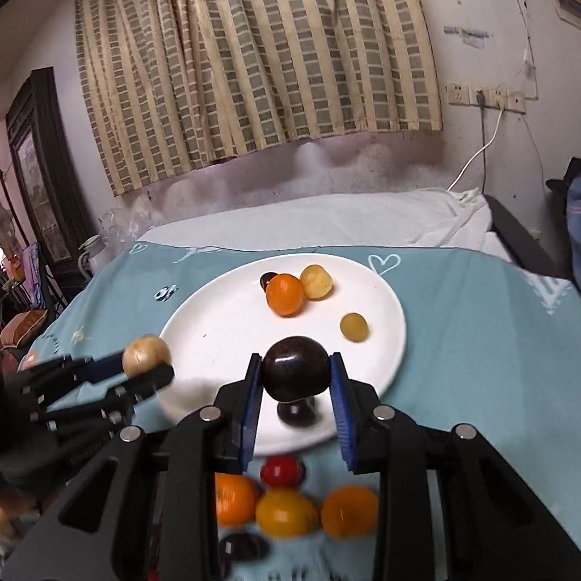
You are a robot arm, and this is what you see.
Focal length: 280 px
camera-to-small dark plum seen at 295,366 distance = 10.6 cm
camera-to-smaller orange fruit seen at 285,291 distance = 29.4 cm
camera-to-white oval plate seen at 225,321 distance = 32.6 cm
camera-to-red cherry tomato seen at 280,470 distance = 16.0 cm
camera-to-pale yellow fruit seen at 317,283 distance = 30.7 cm
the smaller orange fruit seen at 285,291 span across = 4.2 cm
